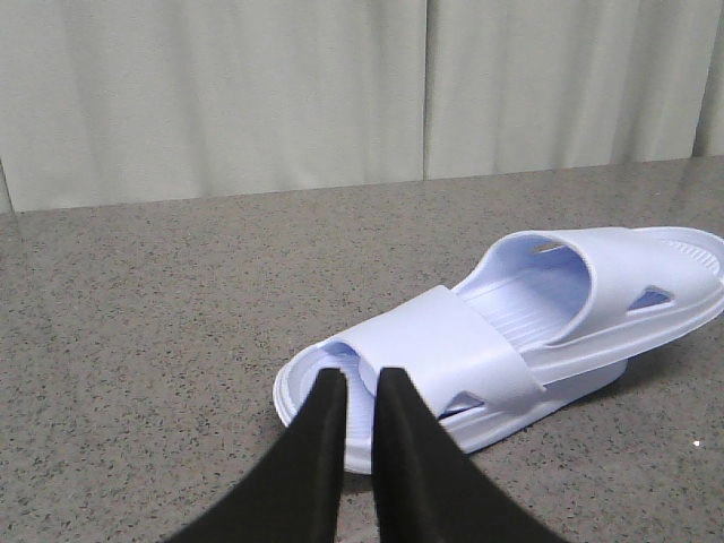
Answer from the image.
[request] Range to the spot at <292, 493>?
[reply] Maybe 7.0 centimeters.
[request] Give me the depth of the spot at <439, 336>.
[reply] Approximately 30.5 centimeters.
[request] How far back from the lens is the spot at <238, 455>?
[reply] 30.0 centimeters or so.
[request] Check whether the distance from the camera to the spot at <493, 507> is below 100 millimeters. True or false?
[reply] true
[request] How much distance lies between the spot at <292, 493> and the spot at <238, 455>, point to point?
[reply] Looks like 25.1 centimeters.
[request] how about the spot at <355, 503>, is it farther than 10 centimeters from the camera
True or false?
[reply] true
